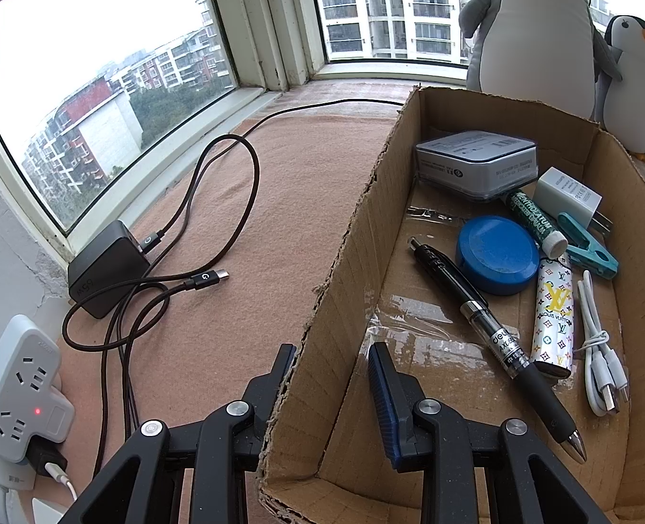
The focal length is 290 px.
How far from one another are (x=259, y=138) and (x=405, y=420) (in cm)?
32.1

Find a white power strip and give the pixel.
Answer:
(18, 388)

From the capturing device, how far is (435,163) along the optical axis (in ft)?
0.55

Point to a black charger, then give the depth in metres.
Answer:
(109, 269), 0.174 metres

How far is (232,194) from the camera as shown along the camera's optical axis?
0.24 metres

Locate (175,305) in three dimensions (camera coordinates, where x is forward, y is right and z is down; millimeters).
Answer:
(175, -98, 28)

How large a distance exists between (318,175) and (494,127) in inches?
5.99

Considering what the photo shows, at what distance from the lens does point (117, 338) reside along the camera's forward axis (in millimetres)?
159

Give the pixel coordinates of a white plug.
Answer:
[568,195]

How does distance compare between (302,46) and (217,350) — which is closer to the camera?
(217,350)

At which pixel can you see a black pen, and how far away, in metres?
[490,331], 0.113 metres

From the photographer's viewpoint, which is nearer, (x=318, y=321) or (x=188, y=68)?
(x=318, y=321)

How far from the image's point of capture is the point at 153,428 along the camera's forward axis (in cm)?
6.1

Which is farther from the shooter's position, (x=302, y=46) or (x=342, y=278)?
(x=302, y=46)

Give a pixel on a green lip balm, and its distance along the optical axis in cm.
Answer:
(530, 222), 13.9 cm

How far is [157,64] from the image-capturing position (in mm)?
273

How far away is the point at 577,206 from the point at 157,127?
43.7 centimetres

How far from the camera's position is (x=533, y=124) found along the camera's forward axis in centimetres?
16.7

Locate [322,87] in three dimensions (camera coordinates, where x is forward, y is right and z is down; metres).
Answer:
(0.412, -0.002, -0.282)

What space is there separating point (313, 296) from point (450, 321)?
7.4cm

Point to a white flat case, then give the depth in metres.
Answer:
(475, 160), 0.140 metres

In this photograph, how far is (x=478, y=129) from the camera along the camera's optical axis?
0.19 metres

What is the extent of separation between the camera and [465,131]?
0.20 metres
